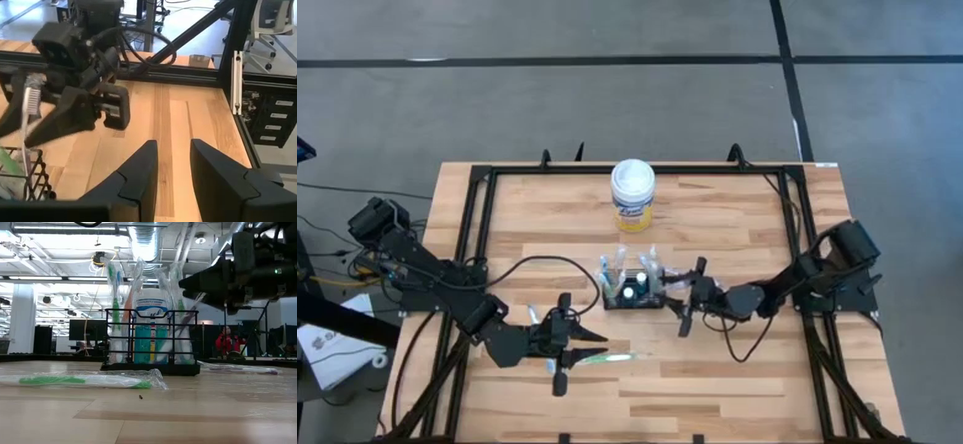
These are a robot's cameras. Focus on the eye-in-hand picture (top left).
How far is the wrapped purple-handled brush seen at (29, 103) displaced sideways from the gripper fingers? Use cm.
Maybe 15.2 cm left.

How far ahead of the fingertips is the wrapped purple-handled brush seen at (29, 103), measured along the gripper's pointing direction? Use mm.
Something like 167 mm.

